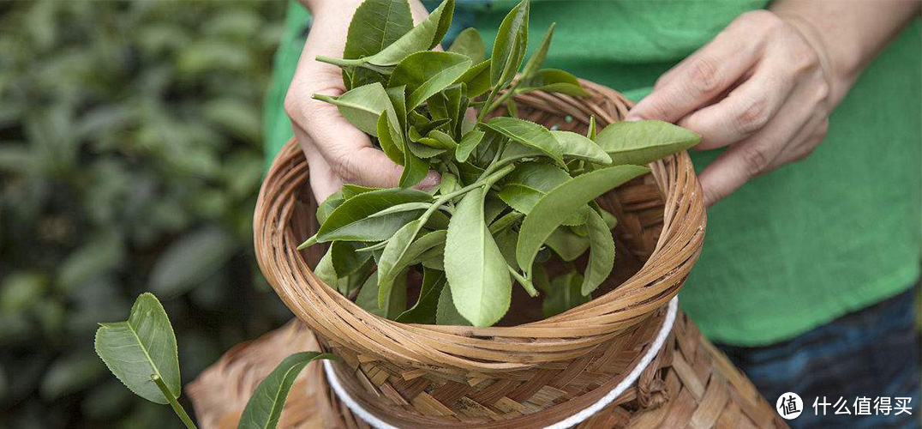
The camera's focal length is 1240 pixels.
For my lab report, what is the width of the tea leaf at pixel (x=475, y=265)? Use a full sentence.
The true width of the tea leaf at pixel (x=475, y=265) is 1.1 inches.
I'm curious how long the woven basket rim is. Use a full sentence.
The longest measurement of the woven basket rim is around 8.1 inches.
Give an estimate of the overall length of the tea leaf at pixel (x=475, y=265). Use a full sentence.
The maximum extent of the tea leaf at pixel (x=475, y=265) is roughly 2.5 inches.
